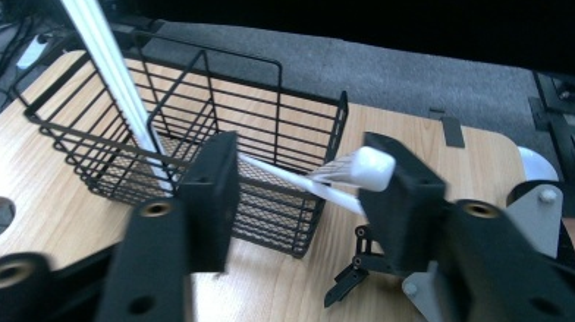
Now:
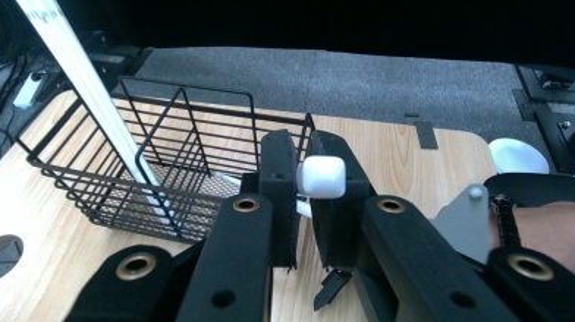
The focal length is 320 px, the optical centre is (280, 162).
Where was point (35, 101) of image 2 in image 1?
[40, 64]
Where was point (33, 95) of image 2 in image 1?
[37, 58]
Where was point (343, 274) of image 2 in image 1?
[360, 271]
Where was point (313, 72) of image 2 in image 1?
[326, 61]
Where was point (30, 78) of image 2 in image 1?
[35, 40]
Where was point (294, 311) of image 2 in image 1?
[301, 306]
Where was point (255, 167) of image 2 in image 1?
[272, 148]
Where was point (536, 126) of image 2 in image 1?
[549, 137]
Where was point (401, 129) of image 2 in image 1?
[426, 123]
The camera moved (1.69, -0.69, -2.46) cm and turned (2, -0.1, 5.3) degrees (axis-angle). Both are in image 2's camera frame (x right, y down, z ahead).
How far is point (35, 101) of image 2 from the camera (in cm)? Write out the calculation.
Same point in image 1: (40, 64)
Lens distortion: small
Without the rotation = (40, 64) rotated by (-2, 0.1, -5.3) degrees = (36, 98)
Disparity in y = 98 - 101 = -3 px, too small to triangulate
Depth by eye ≈ 140.2 cm
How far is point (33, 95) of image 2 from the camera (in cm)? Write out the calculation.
Same point in image 1: (37, 58)
Lens distortion: small
Without the rotation = (37, 58) rotated by (-2, 0.1, -5.3) degrees = (32, 93)
Disparity in y = 93 - 95 = -2 px, too small to triangulate
Depth by eye ≈ 139.9 cm
